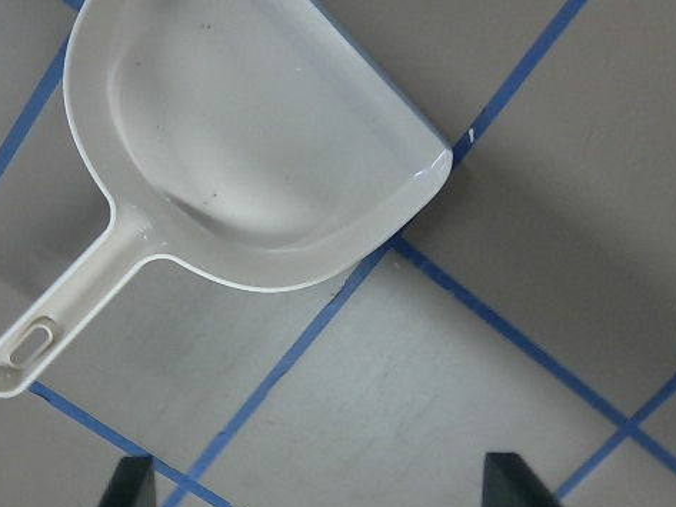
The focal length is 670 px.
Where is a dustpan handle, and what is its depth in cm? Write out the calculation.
Pixel: (112, 259)
Edges: (48, 289), (85, 325)
Size in pixels = sqrt((85 - 48)**2 + (325 - 289)**2) = 52 px
Real size ~ 2.9 cm
Distance from the camera = focal length * real size / size in pixels = 670 * 2.9 / 52 = 37.4 cm
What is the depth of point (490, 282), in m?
0.457
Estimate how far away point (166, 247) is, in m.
0.435
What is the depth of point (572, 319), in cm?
46.5
